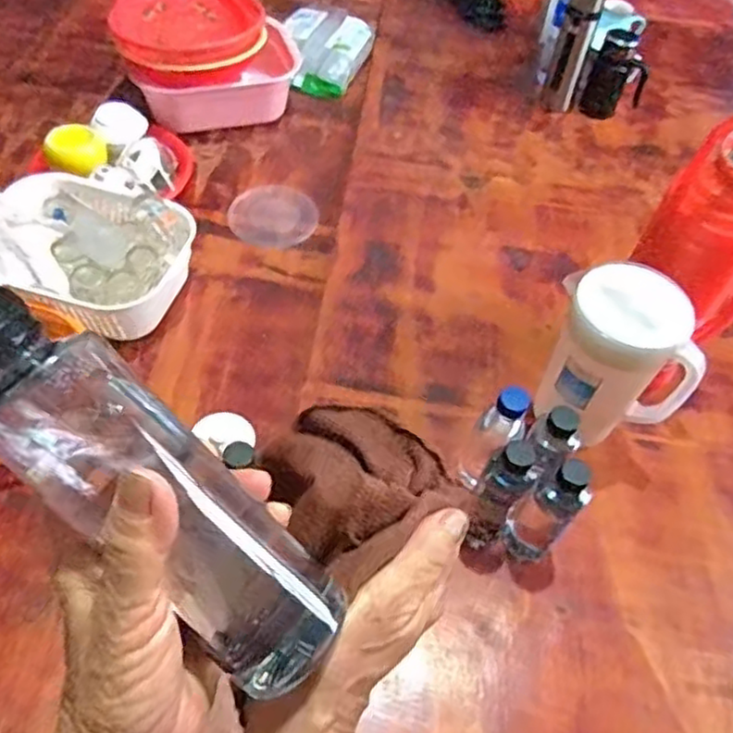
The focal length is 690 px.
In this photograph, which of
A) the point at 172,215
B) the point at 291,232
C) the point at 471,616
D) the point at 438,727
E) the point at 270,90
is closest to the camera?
the point at 438,727

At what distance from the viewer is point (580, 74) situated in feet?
4.358

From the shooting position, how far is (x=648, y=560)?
81.0cm

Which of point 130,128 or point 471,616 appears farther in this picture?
point 130,128

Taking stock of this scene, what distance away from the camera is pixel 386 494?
12.13 inches

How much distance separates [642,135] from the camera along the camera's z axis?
1.321 m

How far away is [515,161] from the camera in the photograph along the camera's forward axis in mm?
1271

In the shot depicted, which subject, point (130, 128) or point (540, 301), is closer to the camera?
point (540, 301)

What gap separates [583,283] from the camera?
2.511 ft

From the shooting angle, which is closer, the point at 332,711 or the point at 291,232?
the point at 332,711

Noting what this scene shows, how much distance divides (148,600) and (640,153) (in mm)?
1306

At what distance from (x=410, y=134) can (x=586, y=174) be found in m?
0.331

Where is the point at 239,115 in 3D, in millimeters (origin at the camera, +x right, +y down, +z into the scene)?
(-233, -459, 1267)

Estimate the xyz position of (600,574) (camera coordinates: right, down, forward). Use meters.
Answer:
(0.270, 0.240, 0.802)

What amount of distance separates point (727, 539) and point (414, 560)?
2.206ft

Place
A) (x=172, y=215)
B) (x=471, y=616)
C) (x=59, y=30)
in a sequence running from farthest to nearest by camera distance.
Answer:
1. (x=59, y=30)
2. (x=172, y=215)
3. (x=471, y=616)

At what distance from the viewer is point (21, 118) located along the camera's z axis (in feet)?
4.106

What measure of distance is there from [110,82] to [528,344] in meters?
0.969

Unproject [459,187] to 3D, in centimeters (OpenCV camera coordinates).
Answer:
(16.1, -31.1, 120.3)

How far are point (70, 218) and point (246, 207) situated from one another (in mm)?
298

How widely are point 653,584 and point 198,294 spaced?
0.724 metres

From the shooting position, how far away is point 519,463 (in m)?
0.701

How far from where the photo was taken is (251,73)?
48.70 inches
